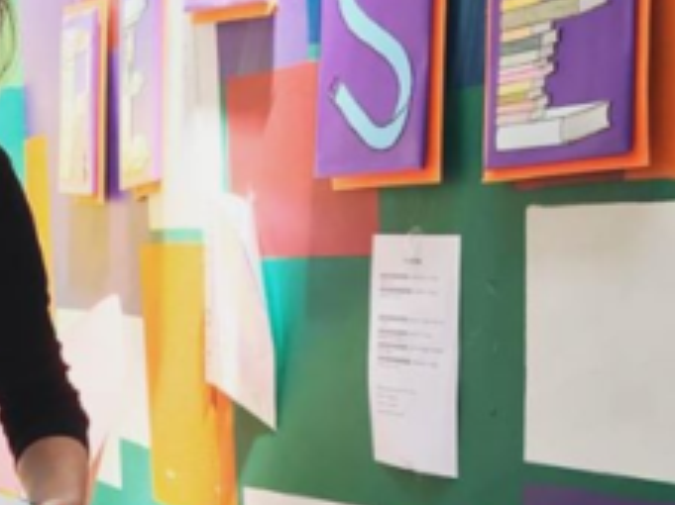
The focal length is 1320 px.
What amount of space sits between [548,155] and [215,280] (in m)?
0.80

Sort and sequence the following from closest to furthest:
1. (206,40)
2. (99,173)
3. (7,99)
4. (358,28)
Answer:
(358,28) → (206,40) → (99,173) → (7,99)

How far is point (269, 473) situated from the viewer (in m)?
2.00

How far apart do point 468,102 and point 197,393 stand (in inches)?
32.8

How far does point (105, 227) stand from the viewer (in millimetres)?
2586

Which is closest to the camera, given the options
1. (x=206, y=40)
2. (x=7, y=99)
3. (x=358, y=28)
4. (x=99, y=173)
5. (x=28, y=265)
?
(x=28, y=265)

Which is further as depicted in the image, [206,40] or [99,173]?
[99,173]

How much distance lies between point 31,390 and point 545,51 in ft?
2.18

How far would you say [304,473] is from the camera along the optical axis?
6.29ft

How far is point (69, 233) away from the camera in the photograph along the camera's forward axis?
2769mm

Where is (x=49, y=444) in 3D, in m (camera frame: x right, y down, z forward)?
(-0.29, 0.19, 1.32)

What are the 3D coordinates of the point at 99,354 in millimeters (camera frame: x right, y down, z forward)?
(-460, 199, 2538)

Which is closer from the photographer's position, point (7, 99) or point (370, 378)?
point (370, 378)

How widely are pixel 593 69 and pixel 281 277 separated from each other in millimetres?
693

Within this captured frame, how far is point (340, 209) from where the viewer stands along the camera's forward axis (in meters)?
1.82

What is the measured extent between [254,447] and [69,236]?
2.98 feet

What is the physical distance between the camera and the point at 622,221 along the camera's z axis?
1.41 meters

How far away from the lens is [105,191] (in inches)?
101

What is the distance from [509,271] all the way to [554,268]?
0.24ft

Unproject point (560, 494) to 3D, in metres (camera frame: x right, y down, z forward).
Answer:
(0.25, 0.28, 1.50)

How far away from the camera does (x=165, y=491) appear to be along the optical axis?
2.33m

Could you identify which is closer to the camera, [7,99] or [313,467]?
[313,467]

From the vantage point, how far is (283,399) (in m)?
1.96
